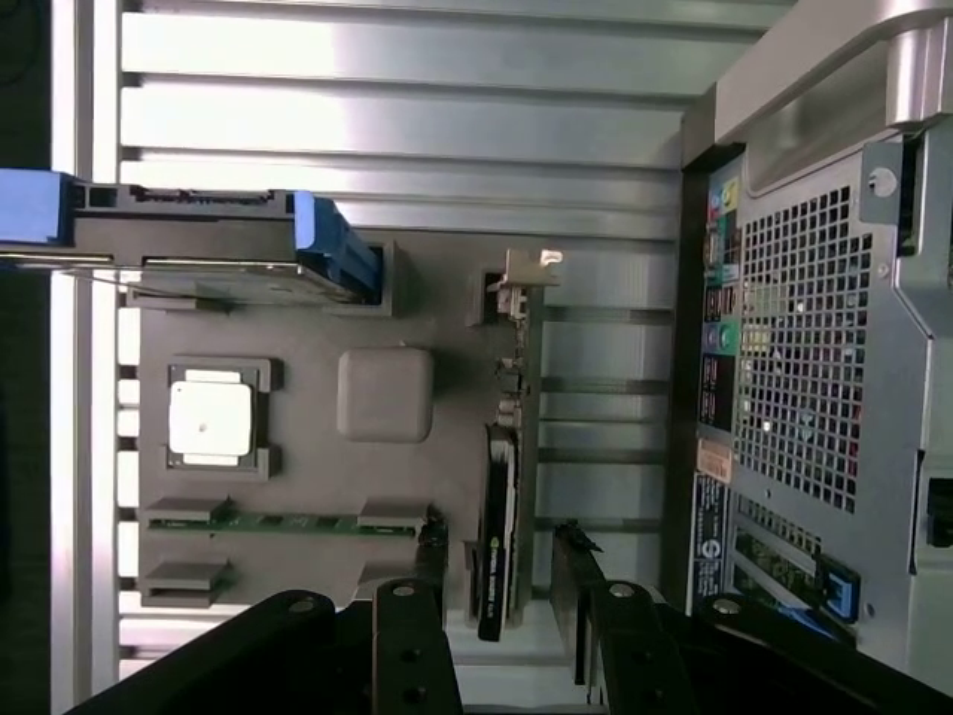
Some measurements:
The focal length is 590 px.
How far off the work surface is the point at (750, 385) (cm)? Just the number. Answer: 6.8
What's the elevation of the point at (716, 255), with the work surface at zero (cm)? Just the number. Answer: 3.1
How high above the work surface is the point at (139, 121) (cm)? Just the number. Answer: 0.0
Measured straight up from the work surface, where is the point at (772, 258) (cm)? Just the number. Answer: 8.2
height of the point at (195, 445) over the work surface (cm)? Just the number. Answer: 2.3
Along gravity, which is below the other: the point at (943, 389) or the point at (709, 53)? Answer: point at (709, 53)
